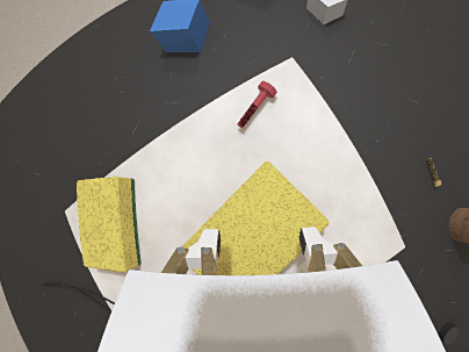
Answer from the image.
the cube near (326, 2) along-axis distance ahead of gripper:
14.7 centimetres
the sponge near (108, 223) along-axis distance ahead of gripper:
4.7 centimetres
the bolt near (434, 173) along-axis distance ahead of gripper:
5.8 centimetres
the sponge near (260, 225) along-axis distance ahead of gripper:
3.3 centimetres
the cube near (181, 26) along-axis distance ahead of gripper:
13.4 centimetres
